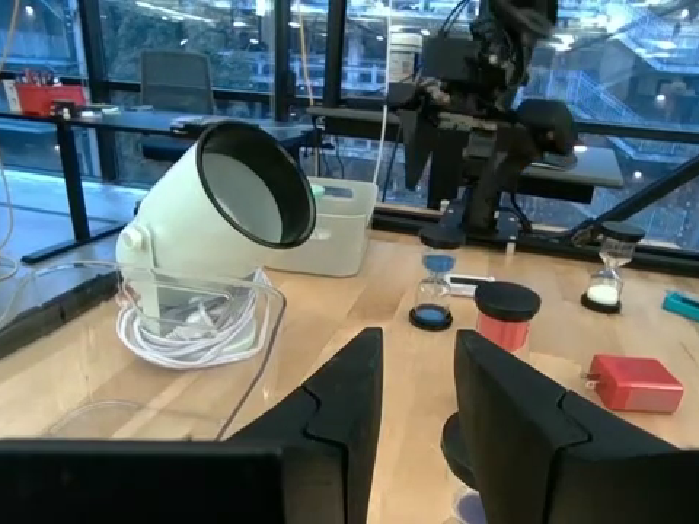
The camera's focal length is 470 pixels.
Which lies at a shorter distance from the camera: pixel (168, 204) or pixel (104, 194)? pixel (168, 204)
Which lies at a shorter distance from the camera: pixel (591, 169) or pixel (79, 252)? pixel (591, 169)
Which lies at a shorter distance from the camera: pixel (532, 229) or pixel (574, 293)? pixel (574, 293)
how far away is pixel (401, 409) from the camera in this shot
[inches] 14.3
